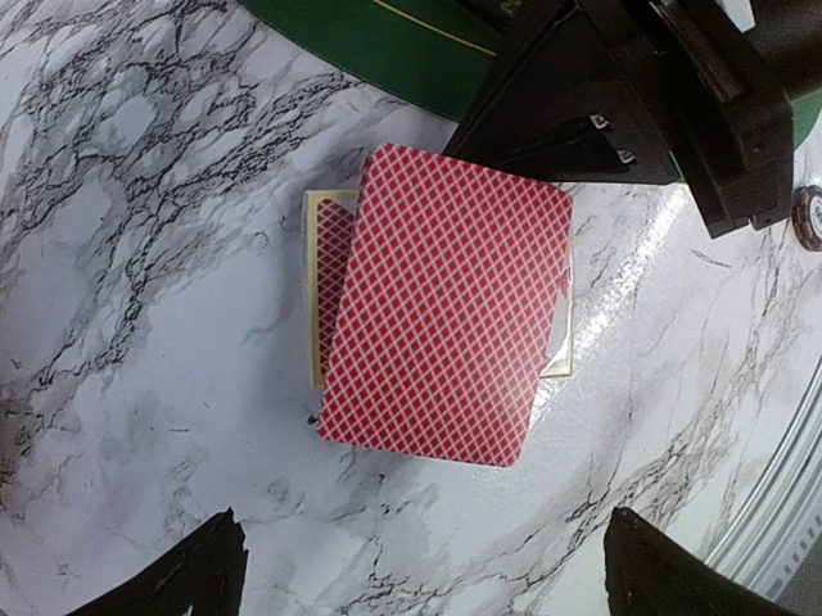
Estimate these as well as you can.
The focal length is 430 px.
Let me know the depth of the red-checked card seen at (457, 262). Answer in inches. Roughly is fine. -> ~5 inches
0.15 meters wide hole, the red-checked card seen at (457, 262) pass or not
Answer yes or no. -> Yes
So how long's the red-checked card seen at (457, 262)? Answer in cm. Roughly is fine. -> ~9 centimeters
